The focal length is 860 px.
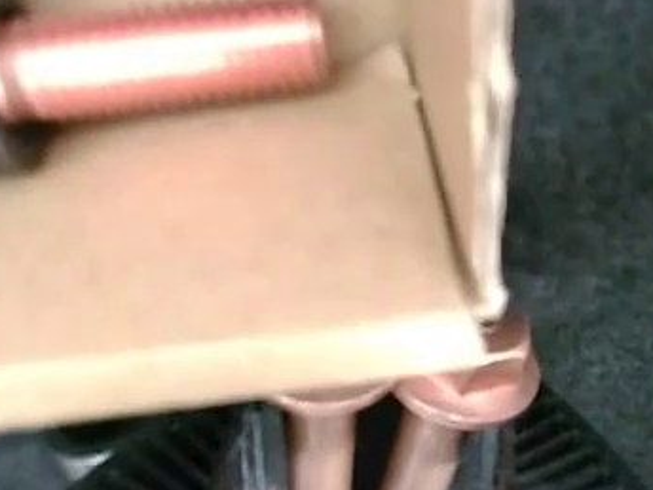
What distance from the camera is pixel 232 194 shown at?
0.278 feet

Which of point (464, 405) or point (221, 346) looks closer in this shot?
point (221, 346)

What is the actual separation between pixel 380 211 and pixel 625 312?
0.060m

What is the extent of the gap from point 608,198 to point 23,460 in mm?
102

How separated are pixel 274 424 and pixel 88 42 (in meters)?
0.058

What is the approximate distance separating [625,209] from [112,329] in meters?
0.073

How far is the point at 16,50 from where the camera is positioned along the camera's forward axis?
3.41 inches

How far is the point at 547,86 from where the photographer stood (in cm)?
10.6

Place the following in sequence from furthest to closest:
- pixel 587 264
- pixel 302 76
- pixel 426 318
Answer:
pixel 587 264
pixel 302 76
pixel 426 318

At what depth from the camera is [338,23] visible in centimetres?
10.0

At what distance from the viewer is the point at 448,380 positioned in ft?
0.329

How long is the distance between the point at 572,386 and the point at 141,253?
0.079m

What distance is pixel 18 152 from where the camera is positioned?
0.089 m

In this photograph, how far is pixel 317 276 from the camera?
0.075 meters

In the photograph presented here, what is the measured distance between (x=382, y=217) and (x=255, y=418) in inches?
1.94

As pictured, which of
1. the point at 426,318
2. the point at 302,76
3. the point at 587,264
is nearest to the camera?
the point at 426,318

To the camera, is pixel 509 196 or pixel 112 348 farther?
pixel 509 196

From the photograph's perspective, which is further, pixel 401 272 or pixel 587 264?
pixel 587 264

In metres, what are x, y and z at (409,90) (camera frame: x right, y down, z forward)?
(0.009, -0.017, 0.095)

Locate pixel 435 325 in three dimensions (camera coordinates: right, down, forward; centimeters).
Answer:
(0.9, 0.7, 7.0)

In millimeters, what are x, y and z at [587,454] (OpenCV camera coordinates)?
(32, 26, 103)

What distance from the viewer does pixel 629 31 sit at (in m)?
0.102

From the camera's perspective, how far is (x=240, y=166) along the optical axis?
0.088 metres
